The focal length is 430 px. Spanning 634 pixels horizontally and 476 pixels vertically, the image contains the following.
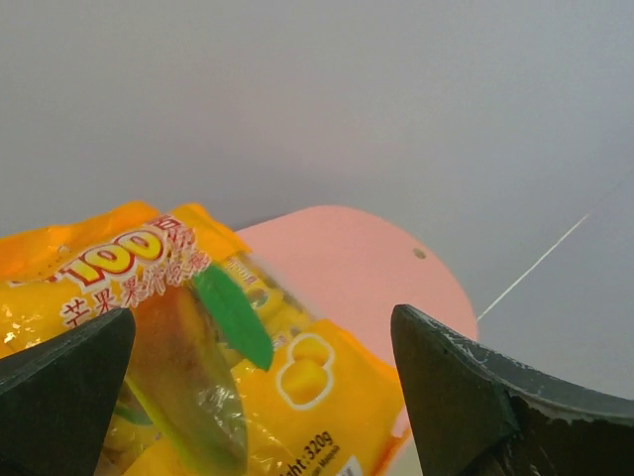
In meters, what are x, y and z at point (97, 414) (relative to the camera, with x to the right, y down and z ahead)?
(-0.061, 0.049, 0.113)

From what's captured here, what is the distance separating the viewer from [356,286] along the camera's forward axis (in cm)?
33.1

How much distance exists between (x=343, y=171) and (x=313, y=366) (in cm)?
26.9

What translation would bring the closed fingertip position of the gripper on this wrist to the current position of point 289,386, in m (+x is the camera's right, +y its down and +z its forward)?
(0.008, 0.031, 0.017)

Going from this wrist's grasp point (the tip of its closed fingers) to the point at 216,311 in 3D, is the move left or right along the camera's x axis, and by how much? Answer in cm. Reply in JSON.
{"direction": "left", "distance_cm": 2.4}

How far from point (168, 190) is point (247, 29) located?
138mm

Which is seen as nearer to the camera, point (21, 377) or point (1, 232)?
point (21, 377)

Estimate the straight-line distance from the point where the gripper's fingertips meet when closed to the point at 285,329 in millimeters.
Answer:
40

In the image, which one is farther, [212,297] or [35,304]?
[212,297]

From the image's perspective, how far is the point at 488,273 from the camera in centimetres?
72.0

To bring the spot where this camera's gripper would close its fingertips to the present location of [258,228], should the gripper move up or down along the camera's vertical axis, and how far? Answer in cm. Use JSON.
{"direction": "up", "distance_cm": 3.4}

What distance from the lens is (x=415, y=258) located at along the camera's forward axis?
0.397m

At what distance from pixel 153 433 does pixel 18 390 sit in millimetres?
70

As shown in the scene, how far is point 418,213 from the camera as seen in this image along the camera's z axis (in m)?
0.517

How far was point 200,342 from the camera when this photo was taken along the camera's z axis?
16.5cm

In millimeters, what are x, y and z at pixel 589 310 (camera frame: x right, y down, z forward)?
(421, 113, 686)

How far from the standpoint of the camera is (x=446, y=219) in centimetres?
55.1

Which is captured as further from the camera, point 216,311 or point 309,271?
point 309,271

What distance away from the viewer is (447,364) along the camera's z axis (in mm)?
100

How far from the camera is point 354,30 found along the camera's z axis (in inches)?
12.62

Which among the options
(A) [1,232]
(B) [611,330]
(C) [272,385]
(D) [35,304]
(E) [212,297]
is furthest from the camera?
(B) [611,330]

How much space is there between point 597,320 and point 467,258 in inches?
8.95

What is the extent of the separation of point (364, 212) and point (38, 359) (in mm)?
357

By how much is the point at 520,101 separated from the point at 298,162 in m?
0.245

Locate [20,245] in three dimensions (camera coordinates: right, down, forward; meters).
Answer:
(-0.122, 0.003, 0.164)

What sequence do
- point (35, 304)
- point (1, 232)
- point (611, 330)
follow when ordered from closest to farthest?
point (35, 304) → point (1, 232) → point (611, 330)

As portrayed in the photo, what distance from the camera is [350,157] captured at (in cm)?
40.6
